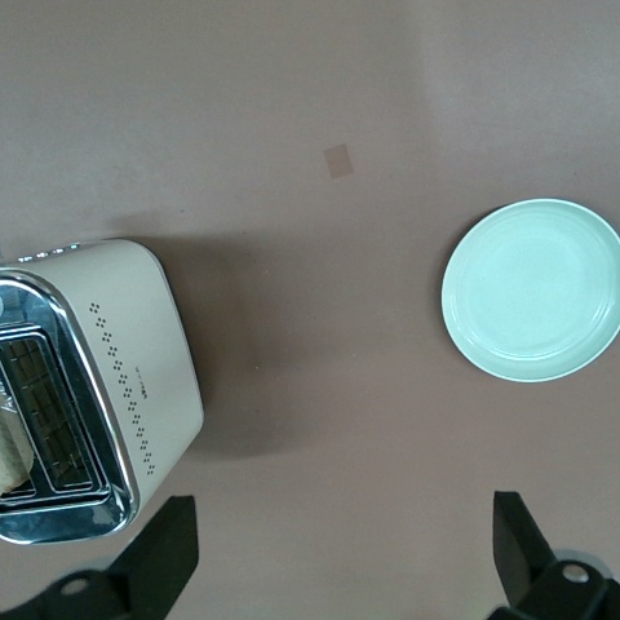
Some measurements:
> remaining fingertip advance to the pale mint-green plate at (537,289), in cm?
38.1cm
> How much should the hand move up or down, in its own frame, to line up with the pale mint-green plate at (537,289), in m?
0.057m up
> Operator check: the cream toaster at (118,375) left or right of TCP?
Left
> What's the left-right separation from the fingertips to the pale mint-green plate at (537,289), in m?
0.180m right
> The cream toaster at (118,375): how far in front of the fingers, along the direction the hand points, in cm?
26.3cm
